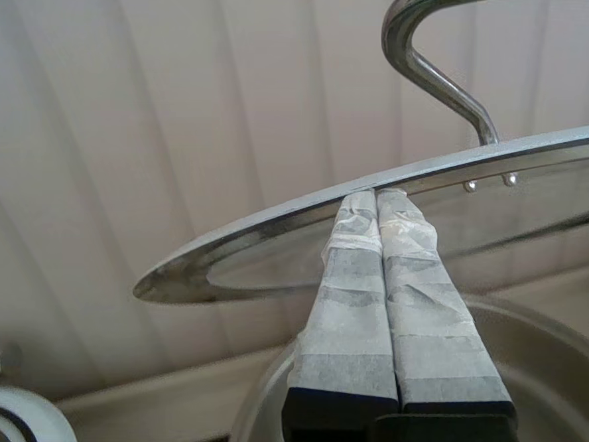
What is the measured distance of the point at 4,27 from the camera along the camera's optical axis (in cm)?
34.2

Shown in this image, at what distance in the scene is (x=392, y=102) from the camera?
1.335ft

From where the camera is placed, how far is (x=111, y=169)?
403 mm

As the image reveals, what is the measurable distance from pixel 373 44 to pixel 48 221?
336mm

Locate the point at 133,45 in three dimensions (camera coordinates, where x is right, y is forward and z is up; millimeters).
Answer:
(-127, 358, 139)

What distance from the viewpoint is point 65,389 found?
0.515 m

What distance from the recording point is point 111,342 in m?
0.494

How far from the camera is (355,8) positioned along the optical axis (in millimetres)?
364

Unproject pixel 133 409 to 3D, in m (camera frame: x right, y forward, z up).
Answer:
(-0.180, 0.500, -0.212)

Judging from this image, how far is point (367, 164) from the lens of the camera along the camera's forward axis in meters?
0.434

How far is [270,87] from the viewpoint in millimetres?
388

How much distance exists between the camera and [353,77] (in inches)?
15.44

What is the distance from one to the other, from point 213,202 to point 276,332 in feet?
0.602

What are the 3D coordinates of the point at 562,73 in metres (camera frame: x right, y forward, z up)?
(0.277, 0.420, 0.153)

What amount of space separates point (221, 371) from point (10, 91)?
34.3 centimetres

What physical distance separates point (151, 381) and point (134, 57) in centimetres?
35.1

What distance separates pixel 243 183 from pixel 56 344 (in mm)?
271

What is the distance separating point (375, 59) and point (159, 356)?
40.0cm
